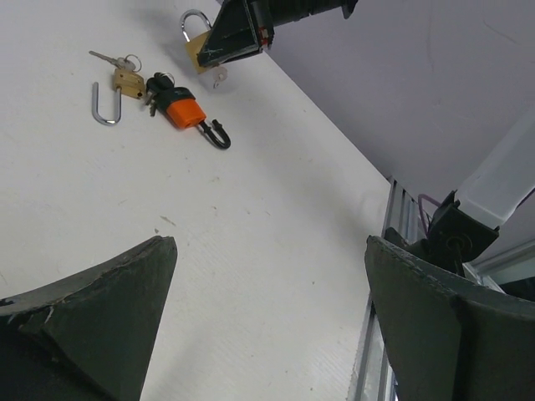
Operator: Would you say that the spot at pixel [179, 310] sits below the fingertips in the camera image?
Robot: Yes.
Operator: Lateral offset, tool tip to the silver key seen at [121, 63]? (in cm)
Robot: 16.5 cm to the left.
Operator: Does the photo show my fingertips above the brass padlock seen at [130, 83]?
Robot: No.
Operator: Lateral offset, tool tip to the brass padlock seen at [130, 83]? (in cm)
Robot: 14.6 cm to the left.
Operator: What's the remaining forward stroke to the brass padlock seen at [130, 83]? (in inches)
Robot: Approx. 9.1 in.
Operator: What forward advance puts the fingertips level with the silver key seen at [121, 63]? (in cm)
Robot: Approx. 26.4 cm.
